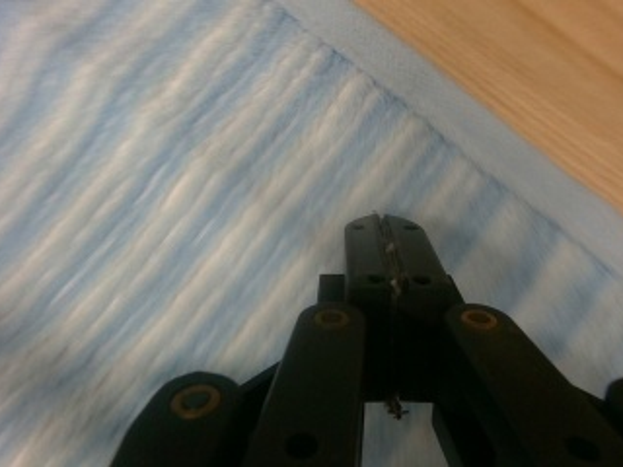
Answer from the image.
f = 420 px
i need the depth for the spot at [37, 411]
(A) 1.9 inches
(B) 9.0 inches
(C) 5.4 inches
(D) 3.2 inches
C
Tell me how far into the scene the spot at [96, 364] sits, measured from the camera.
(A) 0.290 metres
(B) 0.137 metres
B
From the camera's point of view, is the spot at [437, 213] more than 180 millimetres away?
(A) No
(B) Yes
A
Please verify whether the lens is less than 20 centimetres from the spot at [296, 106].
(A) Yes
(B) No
A
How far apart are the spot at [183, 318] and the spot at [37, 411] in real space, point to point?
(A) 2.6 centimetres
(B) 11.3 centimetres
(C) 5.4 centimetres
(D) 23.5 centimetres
C
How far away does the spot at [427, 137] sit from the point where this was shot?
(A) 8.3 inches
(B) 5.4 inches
B
